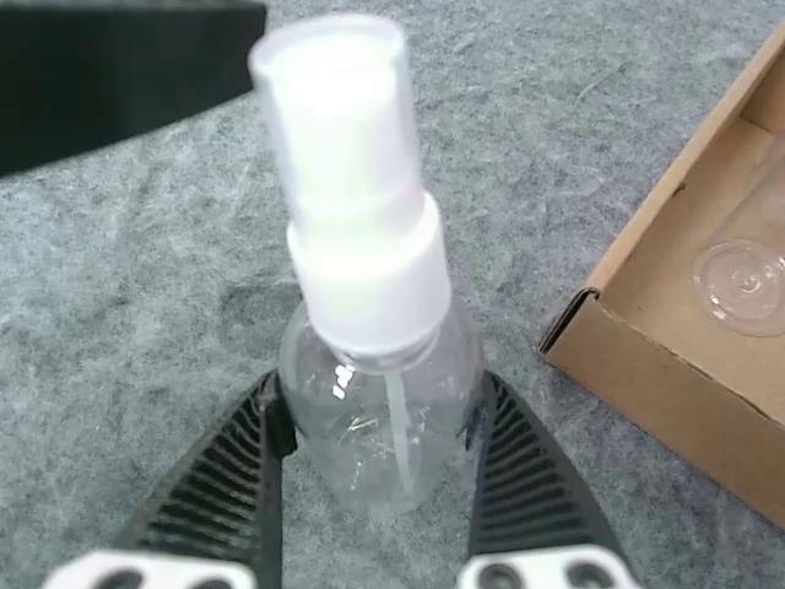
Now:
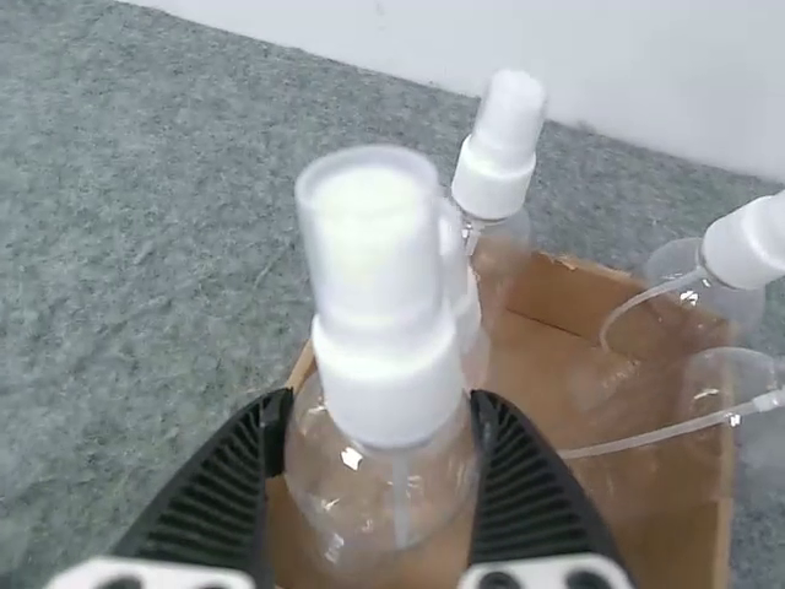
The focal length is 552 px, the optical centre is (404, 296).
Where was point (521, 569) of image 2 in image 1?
on the gripper
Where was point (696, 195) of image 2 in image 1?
out of view
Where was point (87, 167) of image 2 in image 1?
out of view
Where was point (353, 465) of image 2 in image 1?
moved
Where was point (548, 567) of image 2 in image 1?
on the gripper
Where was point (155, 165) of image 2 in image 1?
out of view
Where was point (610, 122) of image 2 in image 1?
out of view
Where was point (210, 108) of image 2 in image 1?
out of view
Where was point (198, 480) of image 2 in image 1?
on the gripper
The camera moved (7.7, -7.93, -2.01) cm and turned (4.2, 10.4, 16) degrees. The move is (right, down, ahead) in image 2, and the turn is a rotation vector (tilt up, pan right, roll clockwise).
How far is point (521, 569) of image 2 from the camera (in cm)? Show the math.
Match in image 1: it moves with the camera, so can't triangulate
Estimated depth ≈ 8.2 cm
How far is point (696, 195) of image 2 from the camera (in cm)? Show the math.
Match in image 1: out of view, so can't triangulate
Estimated depth ≈ 35.1 cm
